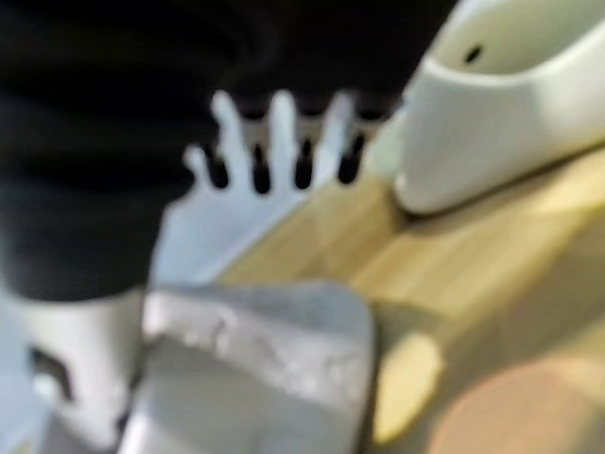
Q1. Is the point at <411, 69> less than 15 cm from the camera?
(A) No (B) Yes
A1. (B)

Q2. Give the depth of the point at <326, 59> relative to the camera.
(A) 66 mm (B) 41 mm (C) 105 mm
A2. (A)

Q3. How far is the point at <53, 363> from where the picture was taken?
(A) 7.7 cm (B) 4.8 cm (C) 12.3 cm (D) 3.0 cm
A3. (A)

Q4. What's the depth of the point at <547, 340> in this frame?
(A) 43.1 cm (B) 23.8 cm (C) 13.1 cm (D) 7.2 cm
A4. (D)

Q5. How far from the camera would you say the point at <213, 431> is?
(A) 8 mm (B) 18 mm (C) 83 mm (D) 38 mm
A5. (C)

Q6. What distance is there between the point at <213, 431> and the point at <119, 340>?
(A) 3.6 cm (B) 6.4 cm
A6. (A)

